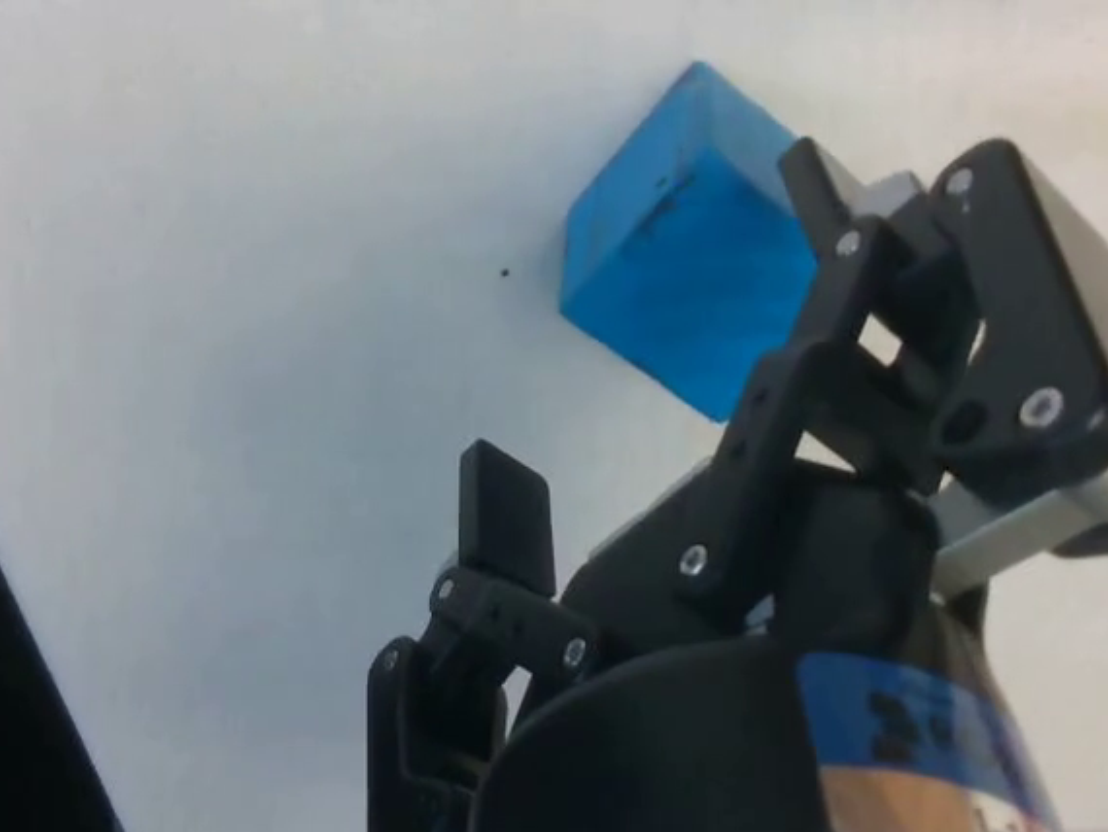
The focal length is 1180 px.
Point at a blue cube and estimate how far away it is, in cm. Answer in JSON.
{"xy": [689, 271], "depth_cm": 25.3}
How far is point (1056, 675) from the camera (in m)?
0.389
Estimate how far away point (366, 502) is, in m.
0.369
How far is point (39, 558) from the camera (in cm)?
39.9
